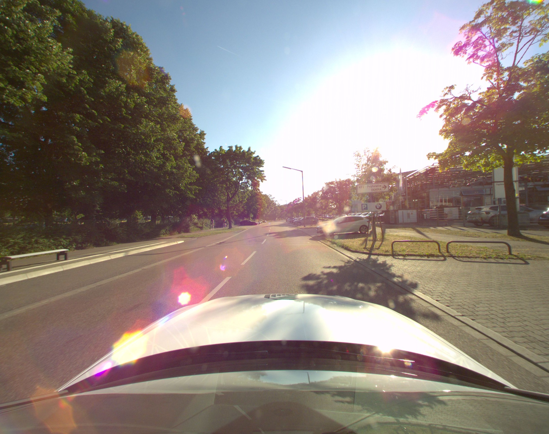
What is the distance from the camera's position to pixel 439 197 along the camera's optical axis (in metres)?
31.8

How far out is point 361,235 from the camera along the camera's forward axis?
14.7 m

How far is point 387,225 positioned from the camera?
22.3 metres

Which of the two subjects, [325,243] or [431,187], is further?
[431,187]

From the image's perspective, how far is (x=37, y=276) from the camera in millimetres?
6496

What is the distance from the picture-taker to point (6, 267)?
7.01m

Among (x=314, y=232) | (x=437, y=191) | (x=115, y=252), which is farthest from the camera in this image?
(x=437, y=191)

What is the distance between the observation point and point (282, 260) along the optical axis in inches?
299

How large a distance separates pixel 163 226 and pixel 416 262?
22.6 meters

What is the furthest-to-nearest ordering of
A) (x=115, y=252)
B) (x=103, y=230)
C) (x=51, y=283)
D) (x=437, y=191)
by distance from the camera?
(x=437, y=191) > (x=103, y=230) > (x=115, y=252) > (x=51, y=283)

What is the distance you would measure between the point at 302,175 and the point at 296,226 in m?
8.72

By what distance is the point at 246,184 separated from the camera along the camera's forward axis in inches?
1228

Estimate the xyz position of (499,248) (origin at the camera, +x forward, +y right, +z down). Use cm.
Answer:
(740, 797, 114)

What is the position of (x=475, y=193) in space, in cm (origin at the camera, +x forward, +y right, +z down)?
(3026, 2909, -320)

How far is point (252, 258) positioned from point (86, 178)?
1088 cm

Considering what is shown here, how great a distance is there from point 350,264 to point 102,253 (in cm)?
1209

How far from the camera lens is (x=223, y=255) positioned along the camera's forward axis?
30.4 ft

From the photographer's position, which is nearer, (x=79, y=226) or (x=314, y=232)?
(x=79, y=226)

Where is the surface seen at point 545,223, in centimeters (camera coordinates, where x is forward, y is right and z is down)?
(1097, 1427, 39)

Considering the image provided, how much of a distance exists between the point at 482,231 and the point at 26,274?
2140 cm

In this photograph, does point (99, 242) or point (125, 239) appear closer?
point (99, 242)

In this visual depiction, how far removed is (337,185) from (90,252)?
3254cm

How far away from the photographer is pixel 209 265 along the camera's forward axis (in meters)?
7.40
